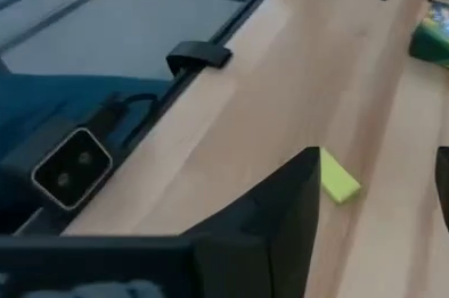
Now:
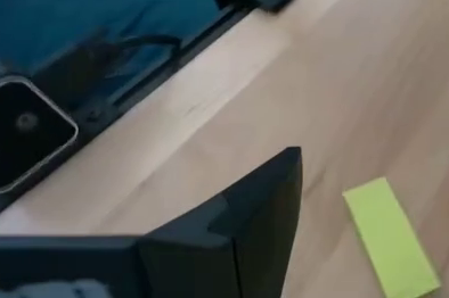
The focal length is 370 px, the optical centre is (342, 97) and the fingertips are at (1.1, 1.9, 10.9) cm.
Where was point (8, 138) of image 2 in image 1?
[75, 170]
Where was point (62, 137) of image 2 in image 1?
[101, 168]
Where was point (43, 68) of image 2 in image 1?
[86, 123]
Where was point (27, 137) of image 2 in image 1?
[85, 168]
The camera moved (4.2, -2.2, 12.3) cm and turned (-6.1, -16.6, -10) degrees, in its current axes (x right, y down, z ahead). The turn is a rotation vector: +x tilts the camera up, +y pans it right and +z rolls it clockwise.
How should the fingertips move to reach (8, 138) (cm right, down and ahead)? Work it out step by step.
Match in image 1: (75, 170)
Lens distortion: small
Corrected for the turn = (75, 170) rotated by (6.1, 16.6, 10) degrees = (210, 91)
Shift in x = 210 − 8 = 202 px
Pixels from centre = 210 − 342 = -132 px
Depth = (focal length × move right − pixels from centre × move ahead) ÷ shift = (370 × 4.2 − (-132) × 12.3) ÷ 202 = (1554 − (-1623.6)) ÷ 202 = 3177.6 ÷ 202 = 15.7 cm
Right of the camera ≈ -14.4 cm
Down from the camera ≈ 1.7 cm
Offset = (right, down, depth) − fingertips = (-14.4, 1.7, 15.7) − (1.1, 1.9, 10.9) = (-15.5, -0.2, 4.8) cm
Between the fingers? no
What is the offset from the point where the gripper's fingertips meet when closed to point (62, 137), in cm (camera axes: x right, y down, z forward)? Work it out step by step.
Match in image 1: (101, 168)
Lens distortion: small
Corrected for the turn = (101, 168) rotated by (6.1, 16.6, 10) degrees = (230, 93)
Shift in x = 230 − 62 = 168 px
Pixels from centre = 230 − 342 = -112 px
Depth = (focal length × move right − pixels from centre × move ahead) ÷ shift = (370 × 4.2 − (-112) × 12.3) ÷ 168 = (1554 − (-1377.6)) ÷ 168 = 2931.6 ÷ 168 = 17.4 cm
Right of the camera ≈ -13.4 cm
Down from the camera ≈ 1.9 cm
Offset = (right, down, depth) − fingertips = (-13.4, 1.9, 17.4) − (1.1, 1.9, 10.9) = (-14.5, 0.0, 6.5) cm
Between the fingers? no
